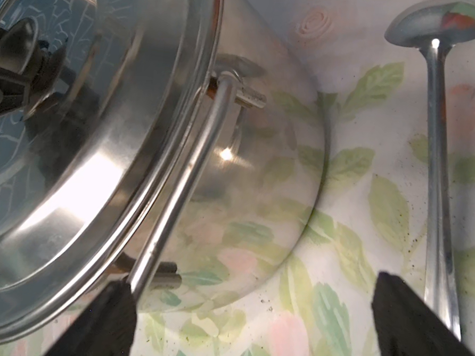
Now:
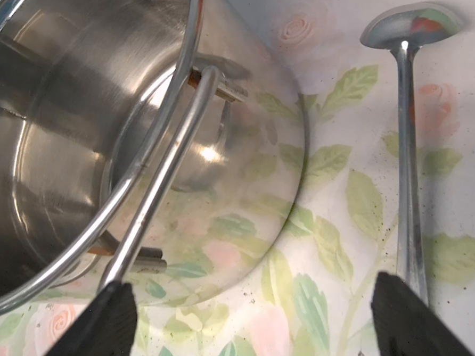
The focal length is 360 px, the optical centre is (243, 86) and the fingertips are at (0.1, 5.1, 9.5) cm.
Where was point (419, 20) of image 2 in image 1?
[450, 16]
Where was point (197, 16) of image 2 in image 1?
[212, 21]
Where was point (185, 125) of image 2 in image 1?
[202, 139]
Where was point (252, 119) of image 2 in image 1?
[268, 121]
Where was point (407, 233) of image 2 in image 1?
[437, 246]
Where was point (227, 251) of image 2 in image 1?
[243, 258]
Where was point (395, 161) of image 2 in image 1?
[424, 167]
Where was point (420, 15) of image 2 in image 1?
[452, 10]
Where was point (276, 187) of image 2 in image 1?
[294, 191]
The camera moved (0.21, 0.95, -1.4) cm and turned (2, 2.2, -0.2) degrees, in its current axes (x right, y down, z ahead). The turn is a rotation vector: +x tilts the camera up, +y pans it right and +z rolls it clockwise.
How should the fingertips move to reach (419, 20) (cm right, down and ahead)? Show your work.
In image 1: (450, 16)
Lens distortion: small
Corrected for the turn = (450, 16) rotated by (-2, -2.2, 0.2) degrees = (431, 31)
Shift in x = 431 - 419 = 12 px
Pixels from centre = 431 - 243 = 188 px
Depth = (focal length × move right - pixels from centre × move ahead) / shift = (360 × 0.21 - 188 × (-1.4)) / 12 = (75.6 - (-263.2)) / 12 = 338.8 / 12 = 28.2 cm
Right of the camera ≈ 13.8 cm
Down from the camera ≈ -4.9 cm
From the fingertips = (right, down, depth) - fingertips = (13.8, -4.9, 28.2) - (0.1, 5.1, 9.5) = (13.7, -10.0, 18.7) cm
Would the fingertips close on that exact spot? no
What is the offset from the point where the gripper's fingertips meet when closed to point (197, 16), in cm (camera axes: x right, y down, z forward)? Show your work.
In image 1: (212, 21)
Lens distortion: small, but non-square pixels can throw off triangulation
Depth ≈ 17.7 cm
Right of the camera ≈ -2.2 cm
Down from the camera ≈ -3.2 cm
From the fingertips = (right, down, depth) - fingertips = (-2.2, -3.2, 17.7) - (0.1, 5.1, 9.5) = (-2.3, -8.3, 8.2) cm
Would the fingertips close on that exact spot? no
